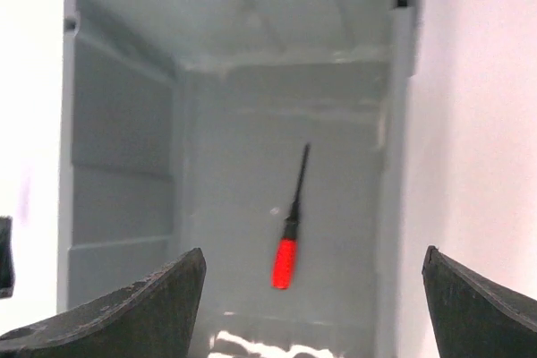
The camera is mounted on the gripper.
Operator: Sideways distance, fingertips to the screwdriver near <288, 233>?
Robot: From here, 0.031 m left.
Operator: Along the gripper's pointing direction, how far is the fingertip plane from the screwdriver near <288, 233>?
Robot: About 0.182 m, forward only.
